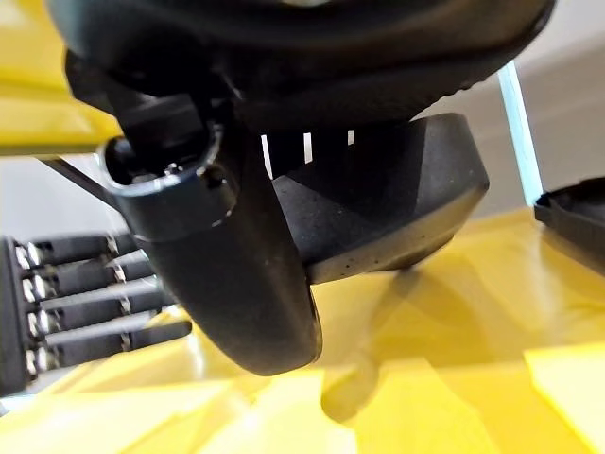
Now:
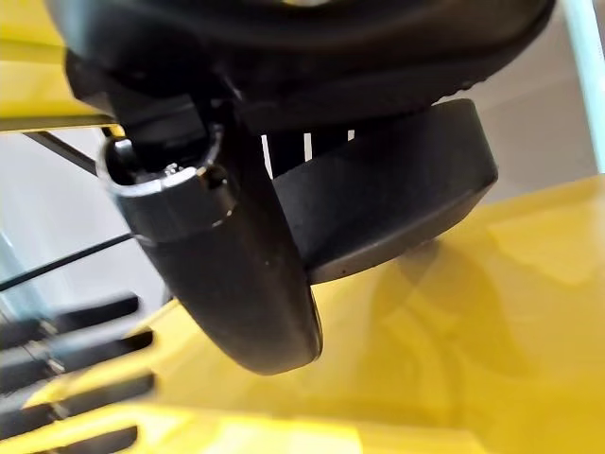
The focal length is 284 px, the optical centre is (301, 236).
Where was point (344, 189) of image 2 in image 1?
moved
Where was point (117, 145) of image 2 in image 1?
on the gripper
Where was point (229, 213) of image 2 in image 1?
on the gripper
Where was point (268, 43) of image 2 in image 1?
on the gripper
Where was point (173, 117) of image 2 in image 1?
on the gripper
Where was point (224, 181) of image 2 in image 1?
on the gripper
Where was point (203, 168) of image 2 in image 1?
on the gripper
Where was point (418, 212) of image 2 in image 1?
on the gripper
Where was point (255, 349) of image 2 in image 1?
on the gripper
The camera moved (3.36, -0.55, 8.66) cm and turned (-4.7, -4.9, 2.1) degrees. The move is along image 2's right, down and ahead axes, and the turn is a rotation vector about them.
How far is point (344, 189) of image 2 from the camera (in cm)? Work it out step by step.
Same point in image 1: it moved, so can't triangulate
Estimated depth ≈ 8.0 cm
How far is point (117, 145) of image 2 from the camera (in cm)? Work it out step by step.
Same point in image 1: it moves with the camera, so can't triangulate
Estimated depth ≈ 5.9 cm
